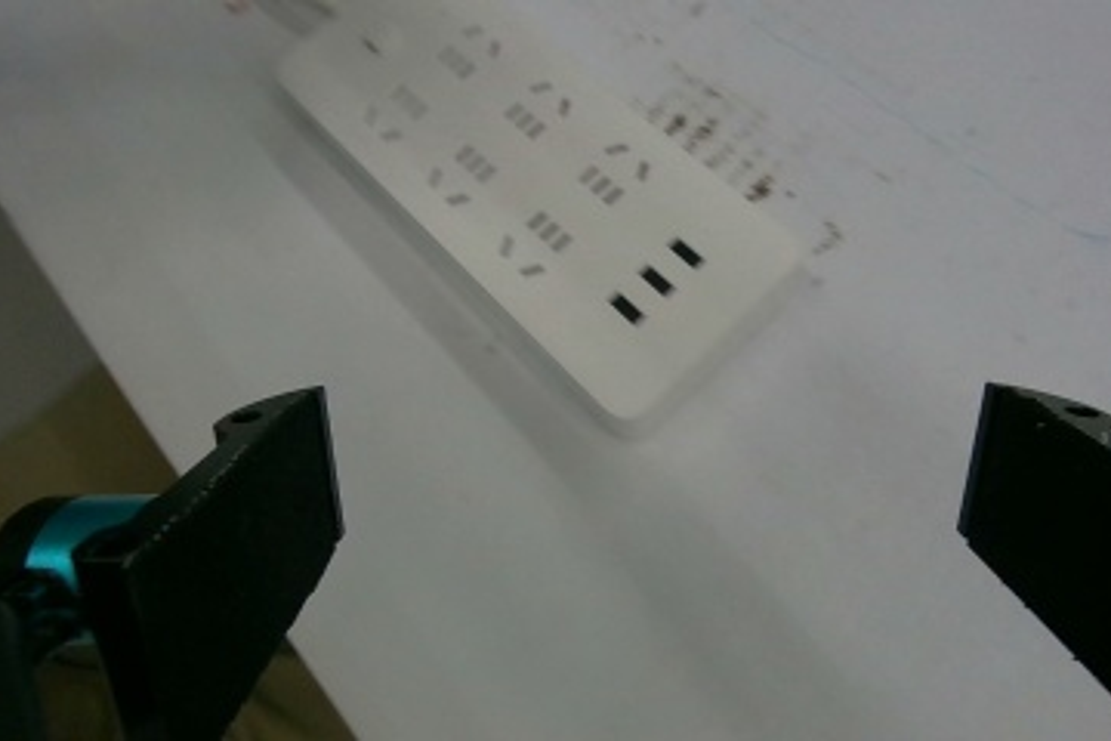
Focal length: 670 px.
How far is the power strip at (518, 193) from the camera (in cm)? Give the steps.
Real size ≈ 8.5 cm
Opposite edges: (452, 258), (616, 99)
Size in the image = √((616 - 452)² + (258 - 99)²) = 228 px
Depth = focal length × real size / size in the image = 670 × 8.5 / 228 = 25.0 cm
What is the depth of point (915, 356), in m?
0.233
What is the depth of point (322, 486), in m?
0.092
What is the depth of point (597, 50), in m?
0.292
